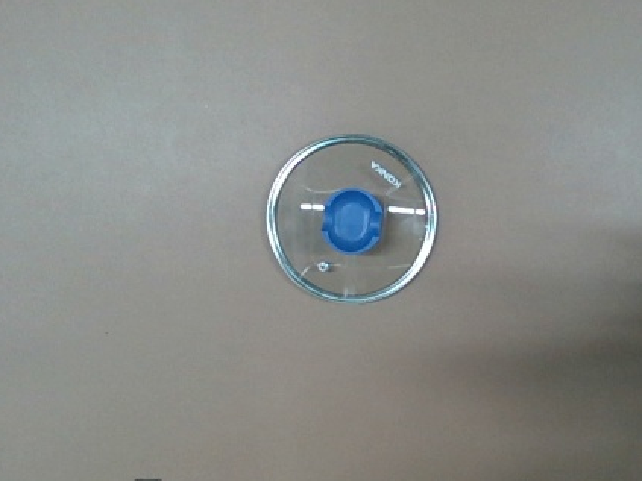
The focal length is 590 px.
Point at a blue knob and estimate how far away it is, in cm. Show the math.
Position in the image: (351, 214)
Edges: (347, 254), (358, 188)
Size in pixels = √((358 - 347)² + (254 - 188)²) = 67 px
True size ≈ 6.2 cm
Depth = focal length · true size / size in pixels = 590 · 6.2 / 67 = 54.6 cm
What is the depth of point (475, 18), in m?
0.579
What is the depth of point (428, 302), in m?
0.624
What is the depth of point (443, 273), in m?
0.620
